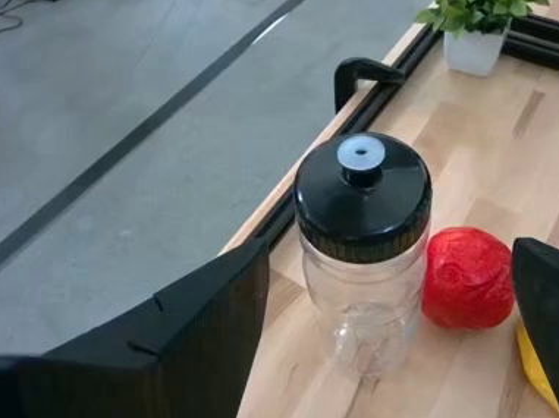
Question: How much approach distance remains between the fingertips and the red round fruit at x=468, y=299?
Answer: Approximately 19.1 centimeters

Question: How much approach distance remains between the fingertips and the black-lidded jar at x=364, y=178?
Answer: Approximately 10.2 centimeters

Question: Which way is the red round fruit at x=468, y=299, left or right of the gripper jaws?
Answer: Right

